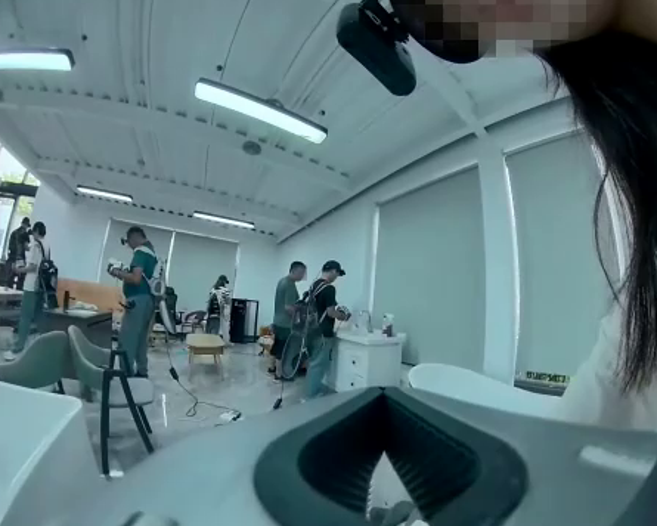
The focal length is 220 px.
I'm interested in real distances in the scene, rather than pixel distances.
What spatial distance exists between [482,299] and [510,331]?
41.8 centimetres

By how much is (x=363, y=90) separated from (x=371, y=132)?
0.545 m

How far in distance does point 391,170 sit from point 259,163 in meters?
1.850

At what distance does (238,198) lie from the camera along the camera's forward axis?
4215 mm

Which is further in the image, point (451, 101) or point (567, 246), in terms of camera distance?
point (451, 101)

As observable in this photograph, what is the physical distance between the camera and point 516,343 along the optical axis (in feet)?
4.160

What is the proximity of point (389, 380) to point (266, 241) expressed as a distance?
14.437ft

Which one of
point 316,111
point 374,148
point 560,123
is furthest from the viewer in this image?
point 374,148

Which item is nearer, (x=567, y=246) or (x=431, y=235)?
(x=567, y=246)

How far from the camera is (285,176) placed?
3371mm

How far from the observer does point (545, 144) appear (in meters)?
1.237

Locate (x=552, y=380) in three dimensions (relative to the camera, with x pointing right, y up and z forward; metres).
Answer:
(1.627, -0.885, 0.998)

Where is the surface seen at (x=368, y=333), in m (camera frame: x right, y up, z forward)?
(0.430, -0.790, 2.392)

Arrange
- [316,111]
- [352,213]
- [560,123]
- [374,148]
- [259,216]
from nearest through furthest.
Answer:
[560,123] < [316,111] < [374,148] < [352,213] < [259,216]

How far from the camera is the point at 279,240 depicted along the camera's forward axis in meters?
5.561

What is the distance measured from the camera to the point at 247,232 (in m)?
5.320

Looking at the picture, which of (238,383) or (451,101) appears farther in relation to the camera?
(238,383)

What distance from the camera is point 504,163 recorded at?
1534 mm

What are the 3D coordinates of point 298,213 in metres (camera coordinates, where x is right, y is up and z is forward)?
(-0.633, 1.037, 4.725)

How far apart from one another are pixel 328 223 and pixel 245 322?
299.8 cm

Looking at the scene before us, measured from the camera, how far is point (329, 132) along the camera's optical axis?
7.689ft

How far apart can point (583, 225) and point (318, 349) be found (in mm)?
2634

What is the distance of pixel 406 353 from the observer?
227.1 cm
